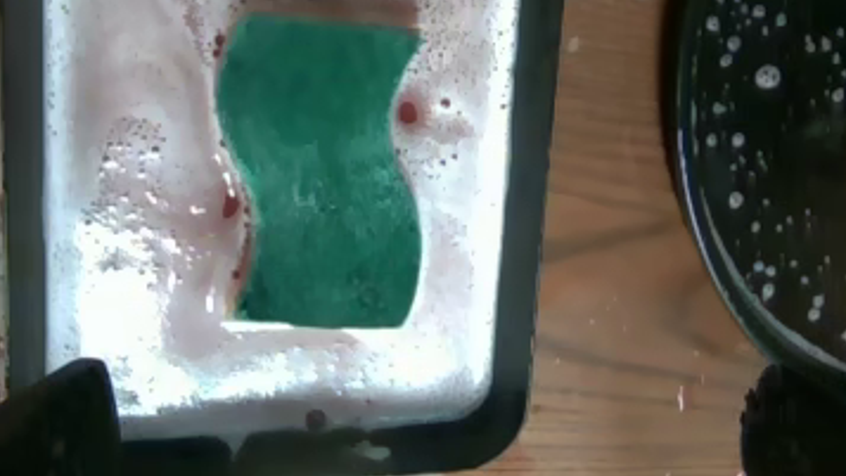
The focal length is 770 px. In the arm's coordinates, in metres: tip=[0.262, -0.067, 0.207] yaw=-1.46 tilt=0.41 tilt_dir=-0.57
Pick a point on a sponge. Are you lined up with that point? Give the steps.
Sponge: at (325, 166)
Going straight down, the gripper lands at: (294, 154)
Offset right in the image ≈ 0.011 m
Offset up in the image ≈ -0.005 m
Image right, in the arm's axes = (cos(yaw), sin(yaw)) = (cos(-1.46), sin(-1.46)) = (0.111, -0.994)
Image up, in the arm's axes = (-sin(yaw), cos(yaw)) = (0.994, 0.111)
Move = offset right · image right + offset up · image up = 0.011 · (0.111, -0.994) + (-0.005) · (0.994, 0.111) = (-0.004, -0.011) m
Goal = tip + move = (0.262, -0.067) + (-0.004, -0.011) = (0.258, -0.078) m
Length of the move = √((-0.004)² + (-0.011)²) = 0.012 m
Lined up (within 0.02 m)? 0.012 < 0.02, so yes
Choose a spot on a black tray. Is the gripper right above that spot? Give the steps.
Black tray: at (830, 155)
Going straight down, the gripper lands at: (294, 154)
Offset right in the image ≈ 0.249 m
Offset up in the image ≈ -0.014 m
Image right, in the arm's axes = (cos(yaw), sin(yaw)) = (cos(-1.46), sin(-1.46)) = (0.111, -0.994)
Image up, in the arm's axes = (-sin(yaw), cos(yaw)) = (0.994, 0.111)
Move = offset right · image right + offset up · image up = 0.249 · (0.111, -0.994) + (-0.014) · (0.994, 0.111) = (0.014, -0.249) m
Goal = tip + move = (0.262, -0.067) + (0.014, -0.249) = (0.276, -0.316) m
Length of the move = √(0.014² + (-0.249)²) = 0.249 m
Lined up (within 0.02 m)? 0.249 ≥ 0.02, so no
